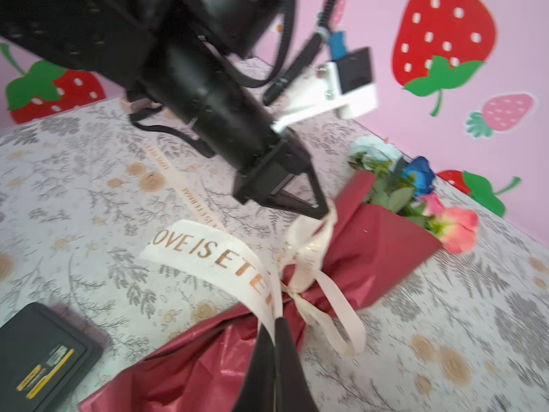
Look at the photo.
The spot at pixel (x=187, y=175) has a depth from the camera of 16in.
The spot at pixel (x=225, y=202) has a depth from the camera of 15in.
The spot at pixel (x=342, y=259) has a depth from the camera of 12in.
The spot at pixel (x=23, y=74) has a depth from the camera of 17in.
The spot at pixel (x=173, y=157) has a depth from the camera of 17in.
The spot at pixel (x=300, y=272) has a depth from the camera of 10in.
